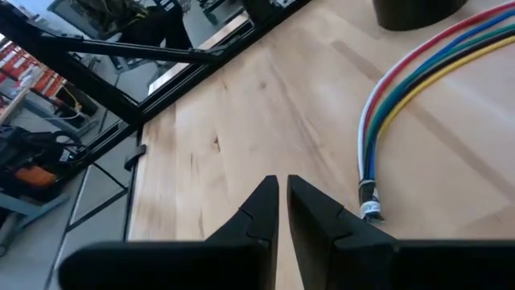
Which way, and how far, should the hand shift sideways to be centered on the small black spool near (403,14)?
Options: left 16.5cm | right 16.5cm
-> right 16.5cm
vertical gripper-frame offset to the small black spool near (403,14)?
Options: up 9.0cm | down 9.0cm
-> up 9.0cm
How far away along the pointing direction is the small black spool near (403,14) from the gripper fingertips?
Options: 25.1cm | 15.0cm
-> 25.1cm
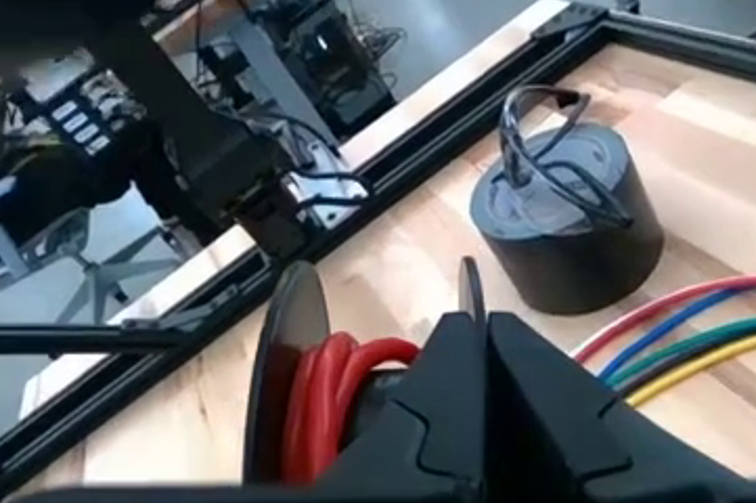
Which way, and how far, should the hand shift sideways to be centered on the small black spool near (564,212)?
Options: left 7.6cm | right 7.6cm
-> right 7.6cm
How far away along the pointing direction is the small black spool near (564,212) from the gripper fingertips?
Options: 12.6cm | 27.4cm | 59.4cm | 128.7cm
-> 27.4cm
